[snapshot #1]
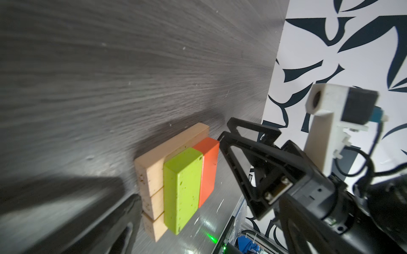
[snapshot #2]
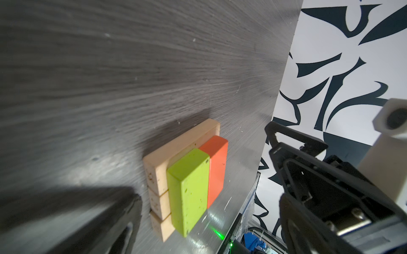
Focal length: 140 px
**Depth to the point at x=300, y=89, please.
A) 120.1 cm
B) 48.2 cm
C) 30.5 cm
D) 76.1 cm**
B

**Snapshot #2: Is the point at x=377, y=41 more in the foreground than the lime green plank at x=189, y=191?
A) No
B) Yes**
A

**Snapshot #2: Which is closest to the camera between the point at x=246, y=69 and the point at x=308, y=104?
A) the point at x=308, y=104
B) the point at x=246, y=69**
B

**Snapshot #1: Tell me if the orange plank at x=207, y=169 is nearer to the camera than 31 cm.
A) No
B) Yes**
B

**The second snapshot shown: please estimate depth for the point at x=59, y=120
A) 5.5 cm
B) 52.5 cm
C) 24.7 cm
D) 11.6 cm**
A

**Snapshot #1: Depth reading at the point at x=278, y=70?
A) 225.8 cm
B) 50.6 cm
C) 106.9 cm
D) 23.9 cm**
B

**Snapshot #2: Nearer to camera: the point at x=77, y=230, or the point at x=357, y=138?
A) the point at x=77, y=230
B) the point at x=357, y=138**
A

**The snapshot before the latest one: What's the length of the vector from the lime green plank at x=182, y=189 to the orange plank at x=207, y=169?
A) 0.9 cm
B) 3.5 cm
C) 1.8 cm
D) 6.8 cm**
B

